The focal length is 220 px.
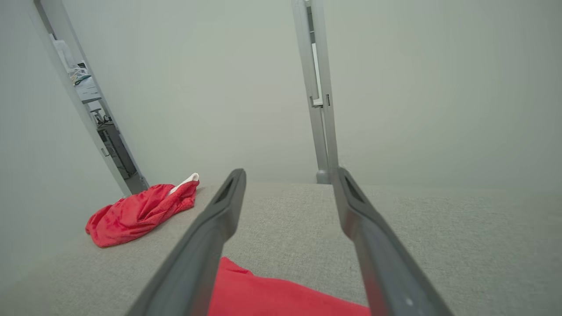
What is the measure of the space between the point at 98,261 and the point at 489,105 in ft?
2.99

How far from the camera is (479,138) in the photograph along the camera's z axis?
1.834ft

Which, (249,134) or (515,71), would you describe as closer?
(515,71)

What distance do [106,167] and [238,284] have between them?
924 millimetres

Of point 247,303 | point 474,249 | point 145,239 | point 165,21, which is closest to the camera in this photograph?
point 247,303

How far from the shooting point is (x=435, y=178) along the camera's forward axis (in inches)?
25.37

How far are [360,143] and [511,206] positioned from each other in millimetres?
419

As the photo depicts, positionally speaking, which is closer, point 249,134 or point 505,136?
point 505,136

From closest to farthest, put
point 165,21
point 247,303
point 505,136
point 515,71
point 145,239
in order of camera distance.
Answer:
point 247,303, point 145,239, point 515,71, point 505,136, point 165,21

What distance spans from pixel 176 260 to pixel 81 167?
102.1 centimetres

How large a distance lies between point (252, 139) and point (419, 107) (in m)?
0.55

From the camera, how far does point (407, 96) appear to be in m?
0.58

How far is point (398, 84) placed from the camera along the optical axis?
580mm

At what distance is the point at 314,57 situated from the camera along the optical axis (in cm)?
63.6

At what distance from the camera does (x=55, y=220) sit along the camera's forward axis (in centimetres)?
71.1

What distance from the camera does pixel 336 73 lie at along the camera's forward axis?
2.063 ft

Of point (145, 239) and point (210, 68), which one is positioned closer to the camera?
point (145, 239)

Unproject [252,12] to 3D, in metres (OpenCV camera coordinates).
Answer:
(-0.083, -0.435, 0.646)

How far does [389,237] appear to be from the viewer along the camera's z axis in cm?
6.9

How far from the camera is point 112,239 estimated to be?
39.2 centimetres

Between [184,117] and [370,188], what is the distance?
790 millimetres

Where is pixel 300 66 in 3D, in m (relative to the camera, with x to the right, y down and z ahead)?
(0.063, -0.277, 0.658)

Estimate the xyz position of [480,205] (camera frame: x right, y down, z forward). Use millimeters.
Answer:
(293, 71, 305)
